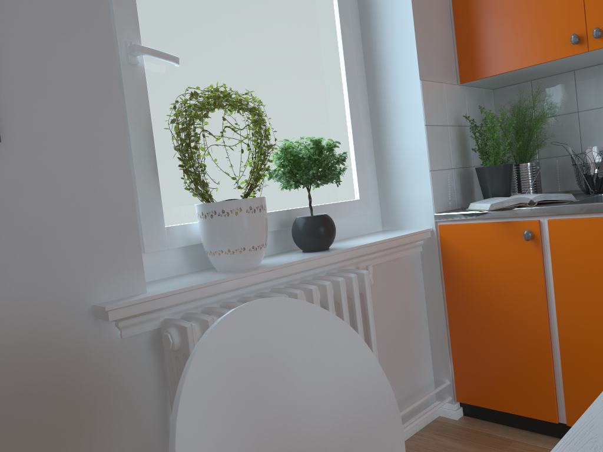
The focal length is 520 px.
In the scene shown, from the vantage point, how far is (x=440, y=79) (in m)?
2.24

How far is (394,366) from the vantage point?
6.75 feet

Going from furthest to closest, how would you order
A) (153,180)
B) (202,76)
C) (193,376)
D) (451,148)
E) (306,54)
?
(451,148) > (306,54) > (202,76) > (153,180) > (193,376)

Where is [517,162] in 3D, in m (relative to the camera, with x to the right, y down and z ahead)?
(1.05, -0.26, 2.36)

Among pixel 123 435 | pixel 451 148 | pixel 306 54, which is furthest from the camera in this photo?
pixel 451 148

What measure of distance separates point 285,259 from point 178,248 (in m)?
0.34

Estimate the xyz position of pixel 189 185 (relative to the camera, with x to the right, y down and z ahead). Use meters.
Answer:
(-0.27, -0.10, 1.49)

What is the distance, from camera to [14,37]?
1.14 m

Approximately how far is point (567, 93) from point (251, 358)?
227 centimetres

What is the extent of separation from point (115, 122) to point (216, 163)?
0.36 metres

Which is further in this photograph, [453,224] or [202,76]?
[453,224]

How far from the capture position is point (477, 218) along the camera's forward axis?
2.02m

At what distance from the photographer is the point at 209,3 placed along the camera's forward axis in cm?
173

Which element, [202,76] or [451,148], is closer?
[202,76]

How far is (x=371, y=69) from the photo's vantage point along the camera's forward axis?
229cm

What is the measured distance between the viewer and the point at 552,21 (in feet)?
6.68

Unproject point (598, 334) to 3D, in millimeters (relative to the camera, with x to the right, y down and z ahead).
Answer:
(1056, 386, 1762)

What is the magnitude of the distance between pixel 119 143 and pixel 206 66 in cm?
53

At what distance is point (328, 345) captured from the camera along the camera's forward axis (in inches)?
30.8

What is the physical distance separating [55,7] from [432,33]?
156 centimetres

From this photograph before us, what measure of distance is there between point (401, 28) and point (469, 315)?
1.21 m

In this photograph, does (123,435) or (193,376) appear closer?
(193,376)

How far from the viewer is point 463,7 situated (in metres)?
2.28
